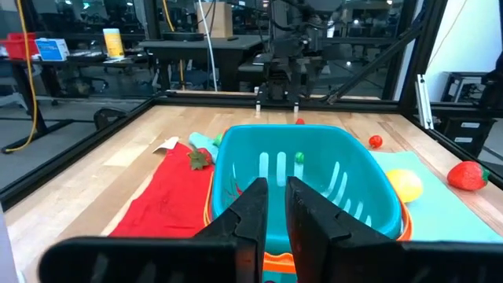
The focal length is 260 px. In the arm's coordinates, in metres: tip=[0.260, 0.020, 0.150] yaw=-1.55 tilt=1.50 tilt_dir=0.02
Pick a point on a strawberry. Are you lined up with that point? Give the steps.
Strawberry: at (467, 176)
Going straight down, the gripper lands: below the image
Offset right in the image ≈ 0.309 m
Offset up in the image ≈ 0.233 m
Image right, in the arm's axes = (cos(yaw), sin(yaw)) = (cos(-1.55), sin(-1.55)) = (0.021, -1.000)
Image up, in the arm's axes = (-sin(yaw), cos(yaw)) = (1.000, 0.021)
Move = offset right × image right + offset up × image up = 0.309 × (0.021, -1.000) + 0.233 × (1.000, 0.021) = (0.239, -0.304) m
New position = tip + move = (0.260, 0.020) + (0.239, -0.304) = (0.499, -0.284) m
Distance to move = √(0.239² + (-0.304)²) = 0.387 m
Lined up (within 0.02 m)? 0.387 ≥ 0.02, so no
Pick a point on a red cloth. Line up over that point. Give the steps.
Red cloth: at (165, 212)
Going straight down, the gripper lands: below the image
Offset right in the image ≈ -0.121 m
Offset up in the image ≈ 0.168 m
Image right, in the arm's axes = (cos(yaw), sin(yaw)) = (cos(-1.55), sin(-1.55)) = (0.021, -1.000)
Image up, in the arm's axes = (-sin(yaw), cos(yaw)) = (1.000, 0.021)
Move = offset right × image right + offset up × image up = -0.121 × (0.021, -1.000) + 0.168 × (1.000, 0.021) = (0.165, 0.125) m
New position = tip + move = (0.260, 0.020) + (0.165, 0.125) = (0.425, 0.145) m
Distance to move = √(0.165² + 0.125²) = 0.207 m
Lined up before moving (within 0.02 m)? 0.207 ≥ 0.02, so no
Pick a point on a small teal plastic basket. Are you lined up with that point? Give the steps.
Small teal plastic basket: at (339, 169)
Going straight down, the gripper lands: below the image
Offset right in the image ≈ 0.104 m
Offset up in the image ≈ 0.201 m
Image right, in the arm's axes = (cos(yaw), sin(yaw)) = (cos(-1.55), sin(-1.55)) = (0.021, -1.000)
Image up, in the arm's axes = (-sin(yaw), cos(yaw)) = (1.000, 0.021)
Move = offset right × image right + offset up × image up = 0.104 × (0.021, -1.000) + 0.201 × (1.000, 0.021) = (0.203, -0.100) m
New position = tip + move = (0.260, 0.020) + (0.203, -0.100) = (0.463, -0.080) m
Distance to move = √(0.203² + (-0.100)²) = 0.226 m
Lined up (within 0.02 m)? 0.226 ≥ 0.02, so no
